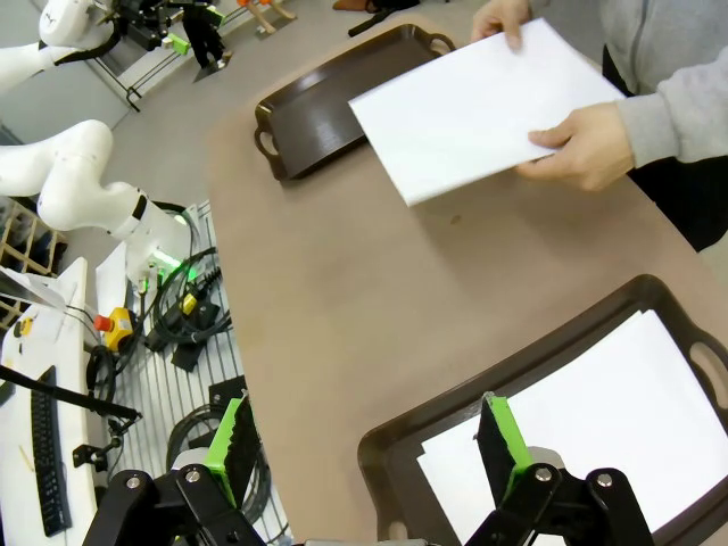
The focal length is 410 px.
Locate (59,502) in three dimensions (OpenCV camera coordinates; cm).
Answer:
(-68.4, 48.1, 62.9)

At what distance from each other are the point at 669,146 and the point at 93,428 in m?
1.12

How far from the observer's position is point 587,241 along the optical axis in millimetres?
455

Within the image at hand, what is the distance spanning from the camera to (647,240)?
423 millimetres

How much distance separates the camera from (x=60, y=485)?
0.65 metres

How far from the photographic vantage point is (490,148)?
390 millimetres

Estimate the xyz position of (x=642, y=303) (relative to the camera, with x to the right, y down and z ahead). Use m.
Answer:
(0.306, 0.021, 0.393)

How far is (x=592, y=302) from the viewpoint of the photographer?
0.42 meters

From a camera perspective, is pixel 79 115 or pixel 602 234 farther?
pixel 79 115

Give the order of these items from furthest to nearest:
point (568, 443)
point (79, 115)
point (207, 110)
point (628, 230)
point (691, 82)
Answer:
point (79, 115), point (207, 110), point (628, 230), point (568, 443), point (691, 82)

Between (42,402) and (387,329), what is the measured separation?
93.5cm

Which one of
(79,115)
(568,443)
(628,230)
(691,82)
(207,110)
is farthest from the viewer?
(79,115)

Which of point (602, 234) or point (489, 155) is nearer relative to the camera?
point (489, 155)

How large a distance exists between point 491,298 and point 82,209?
73.7 centimetres

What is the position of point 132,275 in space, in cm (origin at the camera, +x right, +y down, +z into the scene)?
(-55.6, -2.0, 85.8)

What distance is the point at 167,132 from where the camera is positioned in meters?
2.87

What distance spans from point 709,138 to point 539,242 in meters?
0.25

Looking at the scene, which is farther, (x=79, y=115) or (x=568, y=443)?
(x=79, y=115)

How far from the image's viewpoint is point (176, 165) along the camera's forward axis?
8.330ft

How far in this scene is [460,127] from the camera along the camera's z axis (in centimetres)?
41.1

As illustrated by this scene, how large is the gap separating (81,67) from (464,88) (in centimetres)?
439.9

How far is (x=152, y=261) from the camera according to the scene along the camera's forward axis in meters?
0.84

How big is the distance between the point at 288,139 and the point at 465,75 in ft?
1.34
